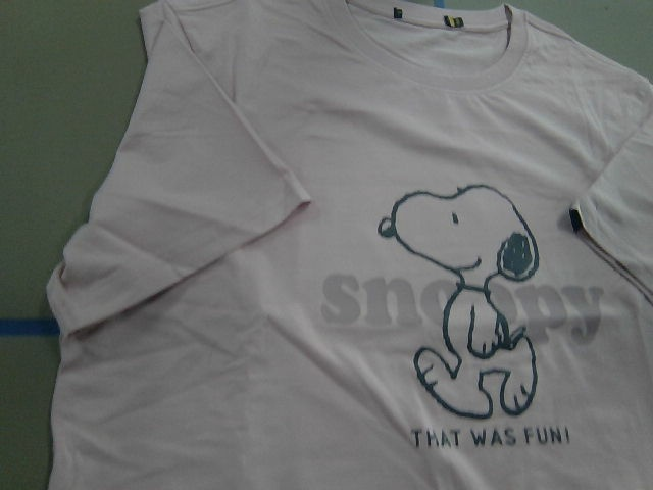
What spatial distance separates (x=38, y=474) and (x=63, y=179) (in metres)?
0.171

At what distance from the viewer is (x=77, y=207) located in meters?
0.295

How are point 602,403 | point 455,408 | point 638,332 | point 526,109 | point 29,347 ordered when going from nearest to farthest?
point 29,347 → point 455,408 → point 602,403 → point 638,332 → point 526,109

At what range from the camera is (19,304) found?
269 millimetres

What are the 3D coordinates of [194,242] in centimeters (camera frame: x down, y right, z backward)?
(-0.3, -8.4, -30.1)

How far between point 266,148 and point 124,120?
97 mm

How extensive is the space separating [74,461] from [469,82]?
0.386 metres

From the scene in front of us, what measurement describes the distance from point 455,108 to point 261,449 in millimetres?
291

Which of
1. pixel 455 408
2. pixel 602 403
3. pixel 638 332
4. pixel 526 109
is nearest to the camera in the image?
pixel 455 408

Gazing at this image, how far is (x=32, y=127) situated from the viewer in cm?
30.7

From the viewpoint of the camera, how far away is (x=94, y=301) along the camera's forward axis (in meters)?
0.276

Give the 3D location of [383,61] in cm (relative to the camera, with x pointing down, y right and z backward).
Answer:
(-15.1, 4.6, -38.6)

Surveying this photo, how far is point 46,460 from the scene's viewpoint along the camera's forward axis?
246 mm

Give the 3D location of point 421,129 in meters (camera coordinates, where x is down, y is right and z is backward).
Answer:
(-0.093, 0.074, -0.371)

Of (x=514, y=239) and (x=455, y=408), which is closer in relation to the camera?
(x=455, y=408)

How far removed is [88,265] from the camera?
283 millimetres

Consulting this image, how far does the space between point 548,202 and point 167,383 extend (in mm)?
304

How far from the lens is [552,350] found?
12.85 inches

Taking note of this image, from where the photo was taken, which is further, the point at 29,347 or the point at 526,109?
the point at 526,109

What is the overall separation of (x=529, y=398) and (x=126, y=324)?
10.13 inches

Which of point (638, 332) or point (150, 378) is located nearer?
point (150, 378)

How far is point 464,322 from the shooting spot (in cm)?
32.0

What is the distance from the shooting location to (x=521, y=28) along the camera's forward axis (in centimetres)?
43.2
